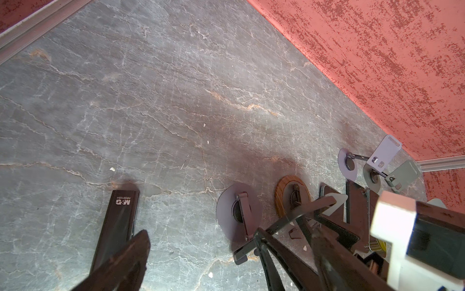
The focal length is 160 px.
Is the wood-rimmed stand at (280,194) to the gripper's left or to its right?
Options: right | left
right
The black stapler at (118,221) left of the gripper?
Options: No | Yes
Yes
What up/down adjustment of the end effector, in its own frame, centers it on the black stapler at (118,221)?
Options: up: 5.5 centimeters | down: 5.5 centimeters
down: 5.5 centimeters
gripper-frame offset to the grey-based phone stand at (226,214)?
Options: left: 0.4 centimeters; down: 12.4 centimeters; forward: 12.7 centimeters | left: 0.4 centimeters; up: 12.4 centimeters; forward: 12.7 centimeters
left: 0.4 centimeters; down: 12.4 centimeters; forward: 12.7 centimeters
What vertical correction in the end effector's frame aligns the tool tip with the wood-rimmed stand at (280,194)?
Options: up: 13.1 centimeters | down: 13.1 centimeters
down: 13.1 centimeters
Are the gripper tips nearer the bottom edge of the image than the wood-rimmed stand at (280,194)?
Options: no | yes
yes
